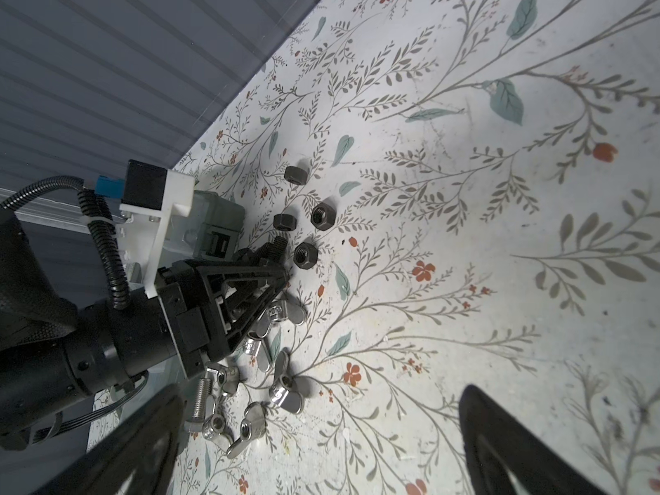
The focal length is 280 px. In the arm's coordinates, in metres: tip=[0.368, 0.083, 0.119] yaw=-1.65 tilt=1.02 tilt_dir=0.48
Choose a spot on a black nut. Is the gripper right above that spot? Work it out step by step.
Black nut: pixel (307, 255)
Spot straight below the gripper: (433, 374)
Gap right in the image ≈ -0.096 m
Gap up in the image ≈ 0.090 m
Image right, in the arm's axes = (cos(yaw), sin(yaw)) = (cos(-1.65), sin(-1.65)) = (-0.079, -0.997)
Image up, in the arm's axes = (-sin(yaw), cos(yaw)) = (0.997, -0.079)
Move = gap right · image right + gap up · image up = -0.096 · (-0.079, -0.997) + 0.090 · (0.997, -0.079) = (0.097, 0.089) m
Goal = tip + move = (0.368, 0.083) + (0.097, 0.089) = (0.465, 0.172) m
Distance to move = √(0.097² + 0.089²) = 0.132 m
Lined up (within 0.02 m)? 0.132 ≥ 0.02, so no
